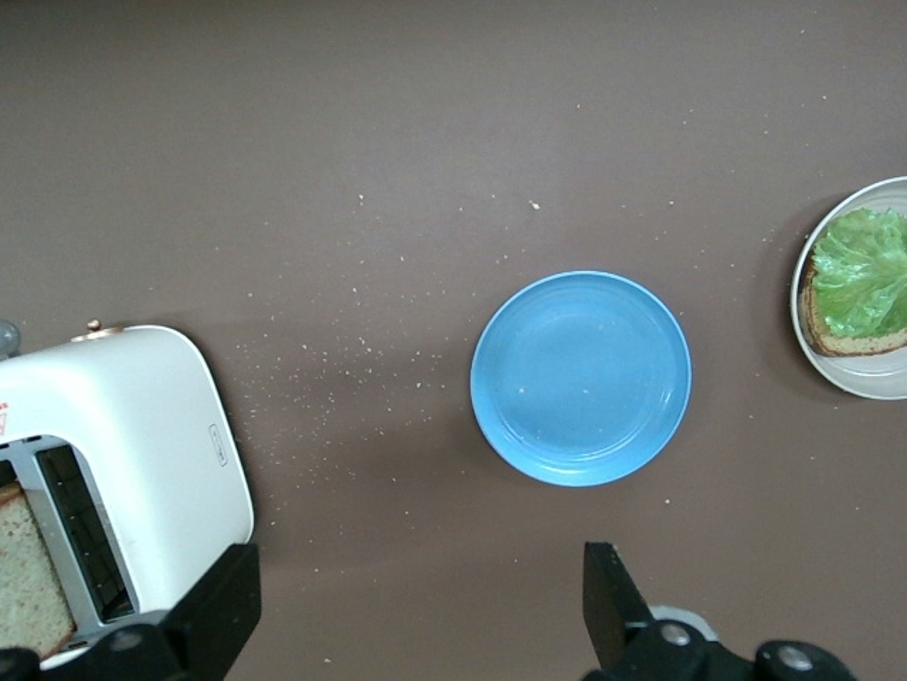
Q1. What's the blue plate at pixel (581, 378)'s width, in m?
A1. 0.197

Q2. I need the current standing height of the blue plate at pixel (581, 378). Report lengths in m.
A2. 0.021

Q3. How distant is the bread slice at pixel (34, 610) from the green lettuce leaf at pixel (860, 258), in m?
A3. 0.673

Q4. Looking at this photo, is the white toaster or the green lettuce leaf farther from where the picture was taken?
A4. green lettuce leaf

